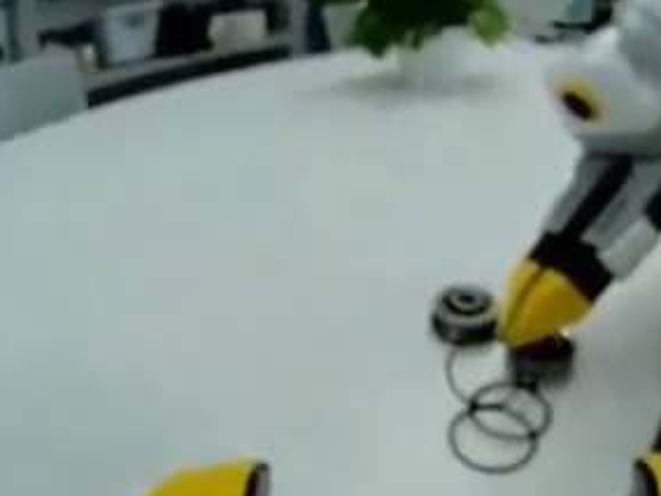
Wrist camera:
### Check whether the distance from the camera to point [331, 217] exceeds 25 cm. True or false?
true

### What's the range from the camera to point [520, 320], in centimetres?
Estimated at 24.5 cm.

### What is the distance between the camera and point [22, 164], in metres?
Looks like 0.733 m.

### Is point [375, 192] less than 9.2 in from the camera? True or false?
false

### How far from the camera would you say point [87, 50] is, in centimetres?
Roughly 190.7 cm from the viewpoint.

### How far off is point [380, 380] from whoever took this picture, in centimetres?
Depth: 27.6 cm.

